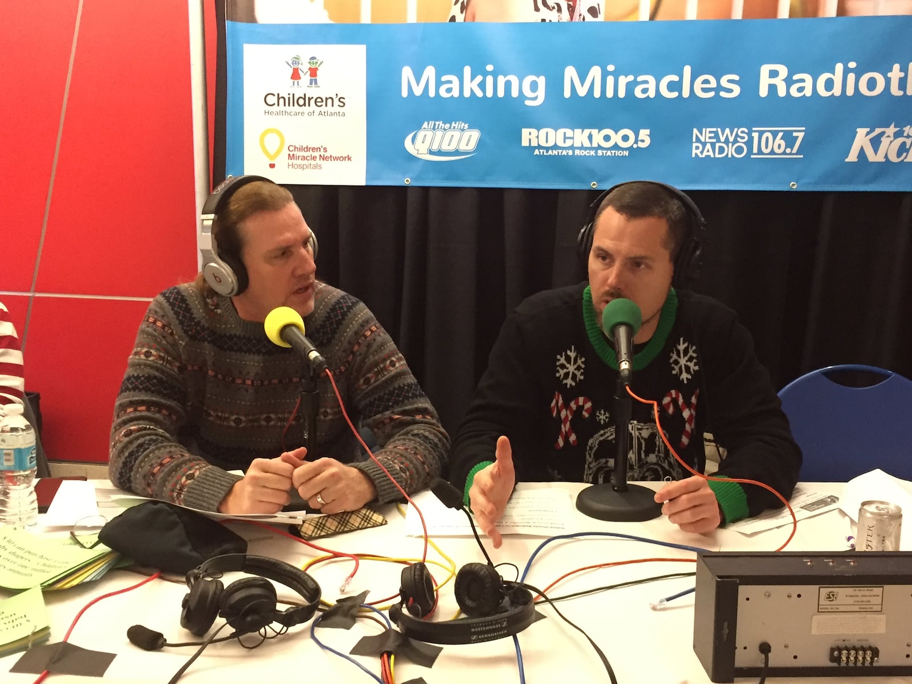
| range to the black microphone stand near [618, 489] | 2.07 meters |
| farther of the black cable near [626, 583] and the point at [748, 386] | The point at [748, 386] |
| the point at [176, 368] z-depth | 2.33 meters |
